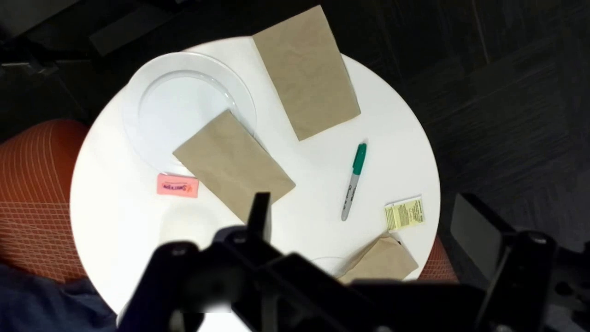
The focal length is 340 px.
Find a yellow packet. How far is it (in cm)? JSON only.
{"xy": [404, 211], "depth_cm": 58.3}
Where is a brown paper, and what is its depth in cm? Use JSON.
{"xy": [296, 44], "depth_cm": 46.8}
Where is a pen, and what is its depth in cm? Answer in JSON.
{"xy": [361, 150], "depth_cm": 52.8}
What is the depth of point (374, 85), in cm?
50.5
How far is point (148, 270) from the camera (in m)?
0.099
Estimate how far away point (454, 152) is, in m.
1.365
